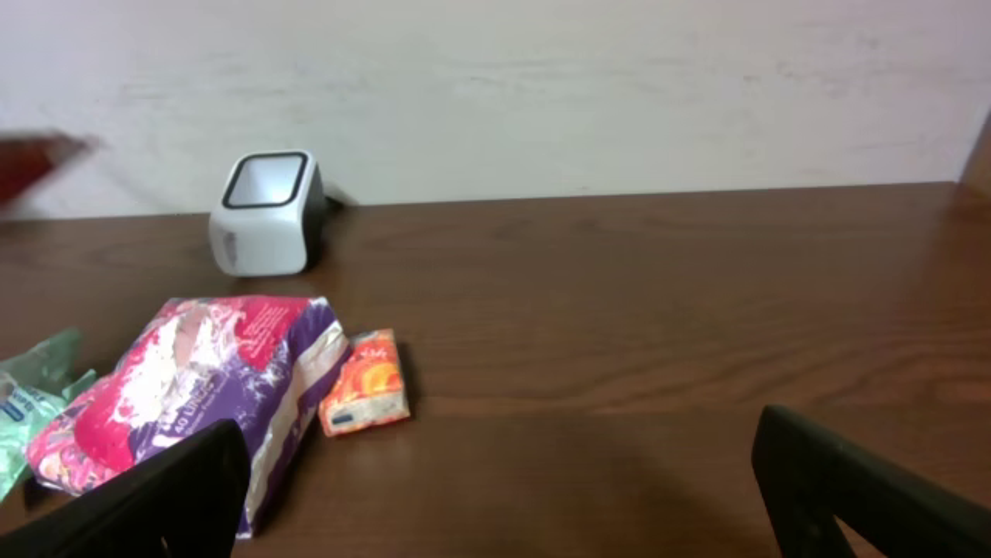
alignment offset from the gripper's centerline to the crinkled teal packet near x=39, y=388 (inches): 11.0 to the left; 4.6 down
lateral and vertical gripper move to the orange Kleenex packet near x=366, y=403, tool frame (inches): 2.9 to the left; 4.7 down
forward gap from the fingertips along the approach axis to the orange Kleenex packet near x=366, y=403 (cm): 16.6
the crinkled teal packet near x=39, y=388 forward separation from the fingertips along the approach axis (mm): 176
